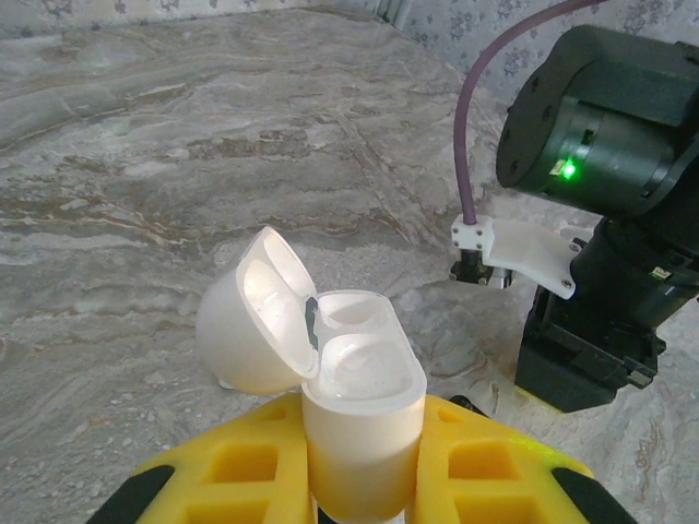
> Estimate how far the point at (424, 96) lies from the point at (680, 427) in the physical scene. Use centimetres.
45.7 centimetres
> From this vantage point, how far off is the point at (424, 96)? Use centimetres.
Maybe 57.3 centimetres.
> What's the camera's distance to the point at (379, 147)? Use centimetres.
Maybe 45.8 centimetres.
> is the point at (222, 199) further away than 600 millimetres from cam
No.
